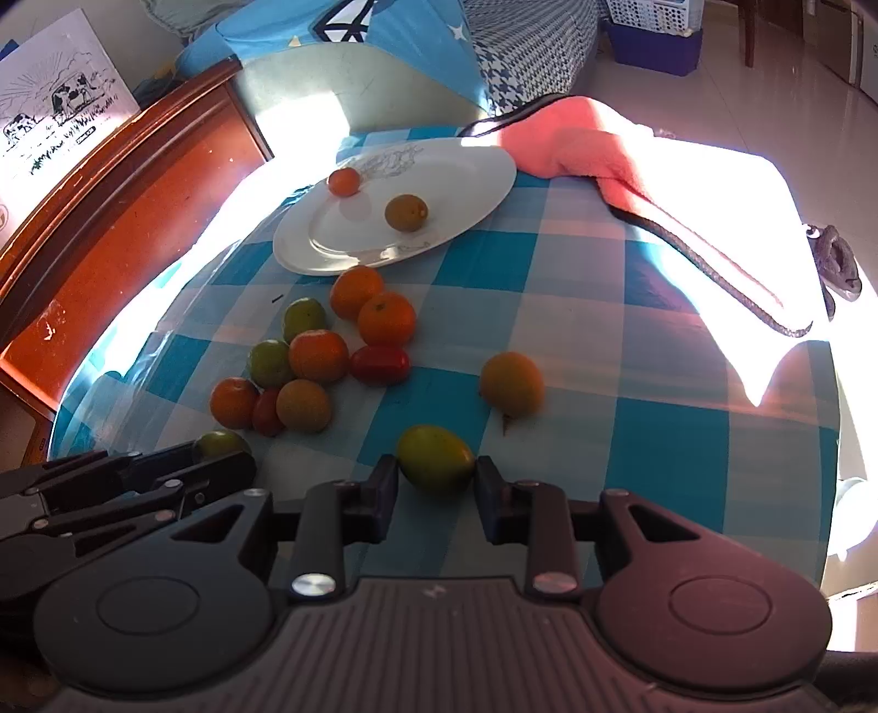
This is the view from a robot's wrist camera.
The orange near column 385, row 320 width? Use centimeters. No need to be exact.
approx. 3 cm
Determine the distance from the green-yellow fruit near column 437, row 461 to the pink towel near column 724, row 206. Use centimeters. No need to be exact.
approx. 24 cm
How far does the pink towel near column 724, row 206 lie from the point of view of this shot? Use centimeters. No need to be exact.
approx. 20 cm
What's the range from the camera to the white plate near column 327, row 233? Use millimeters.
approx. 314 mm
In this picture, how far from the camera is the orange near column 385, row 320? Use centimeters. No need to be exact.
approx. 21 cm
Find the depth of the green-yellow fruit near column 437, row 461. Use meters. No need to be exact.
approx. 0.14 m
